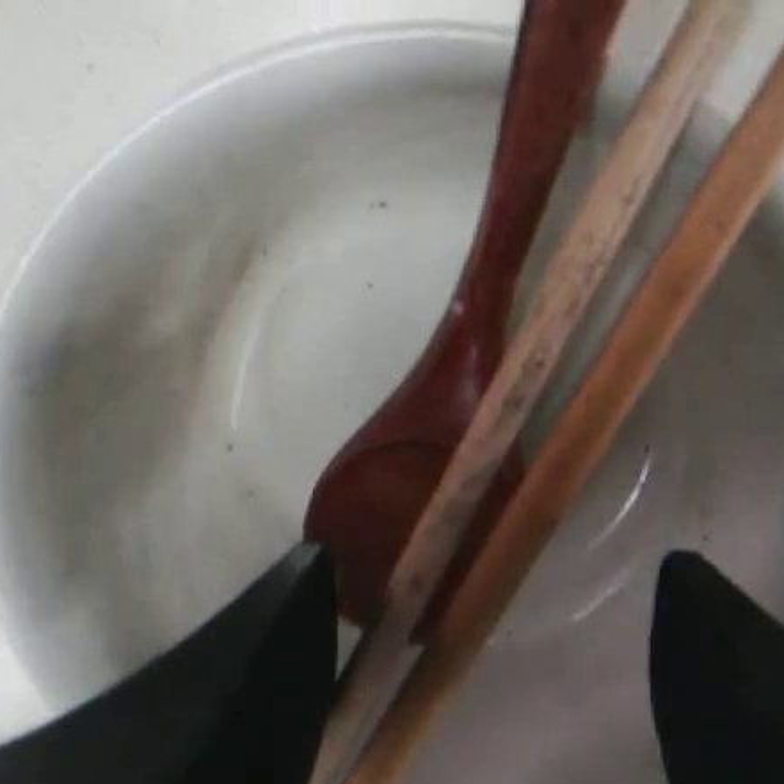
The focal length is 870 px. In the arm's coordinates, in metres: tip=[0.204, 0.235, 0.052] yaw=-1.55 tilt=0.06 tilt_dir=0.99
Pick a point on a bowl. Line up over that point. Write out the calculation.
Bowl: at (120, 356)
Going straight down, the gripper lands at: (482, 636)
Error right in the picture ≈ -0.056 m
Error up in the picture ≈ 0.031 m
Picture right, in the arm's axes = (cos(yaw), sin(yaw)) = (cos(-1.55), sin(-1.55)) = (0.021, -1.000)
Picture up, in the arm's axes = (-sin(yaw), cos(yaw)) = (1.000, 0.021)
Move = error right × picture right + error up × picture up = -0.056 × (0.021, -1.000) + 0.031 × (1.000, 0.021) = (0.030, 0.057) m
New position = tip + move = (0.204, 0.235) + (0.030, 0.057) = (0.234, 0.292) m
Length of the move = √(0.030² + 0.057²) = 0.064 m
Already lined up (within 0.02 m)? 0.064 ≥ 0.02, so no
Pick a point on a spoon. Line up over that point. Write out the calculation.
Spoon: at (464, 340)
Going straight down, the gripper lands at: (482, 636)
Error right in the picture ≈ -0.003 m
Error up in the picture ≈ 0.037 m
Picture right, in the arm's axes = (cos(yaw), sin(yaw)) = (cos(-1.55), sin(-1.55)) = (0.021, -1.000)
Picture up, in the arm's axes = (-sin(yaw), cos(yaw)) = (1.000, 0.021)
Move = error right × picture right + error up × picture up = -0.003 × (0.021, -1.000) + 0.037 × (1.000, 0.021) = (0.037, 0.004) m
New position = tip + move = (0.204, 0.235) + (0.037, 0.004) = (0.241, 0.239) m
Length of the move = √(0.037² + 0.004²) = 0.037 m
Already lined up (within 0.02 m)? 0.037 ≥ 0.02, so no
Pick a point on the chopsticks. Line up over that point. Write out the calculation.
Chopsticks: at (660, 303)
Going straight down, the gripper lands at: (482, 636)
Error right in the picture ≈ 0.020 m
Error up in the picture ≈ 0.048 m
Picture right, in the arm's axes = (cos(yaw), sin(yaw)) = (cos(-1.55), sin(-1.55)) = (0.021, -1.000)
Picture up, in the arm's axes = (-sin(yaw), cos(yaw)) = (1.000, 0.021)
Move = error right × picture right + error up × picture up = 0.020 × (0.021, -1.000) + 0.048 × (1.000, 0.021) = (0.048, -0.019) m
New position = tip + move = (0.204, 0.235) + (0.048, -0.019) = (0.252, 0.216) m
Length of the move = √(0.048² + (-0.019)²) = 0.052 m
Already lined up (within 0.02 m)? 0.052 ≥ 0.02, so no
